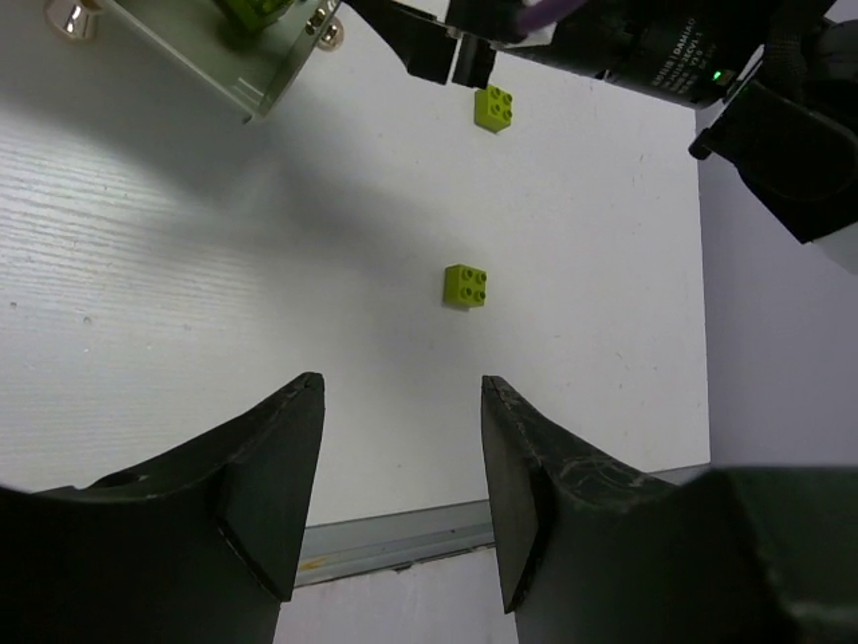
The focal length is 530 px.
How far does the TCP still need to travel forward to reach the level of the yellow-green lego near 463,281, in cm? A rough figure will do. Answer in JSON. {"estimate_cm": 24}
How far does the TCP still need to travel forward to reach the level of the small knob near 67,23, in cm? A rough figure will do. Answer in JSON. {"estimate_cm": 24}
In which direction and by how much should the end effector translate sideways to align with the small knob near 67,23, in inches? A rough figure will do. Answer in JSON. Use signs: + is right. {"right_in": -8}
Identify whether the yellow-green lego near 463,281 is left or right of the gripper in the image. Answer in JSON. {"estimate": "right"}
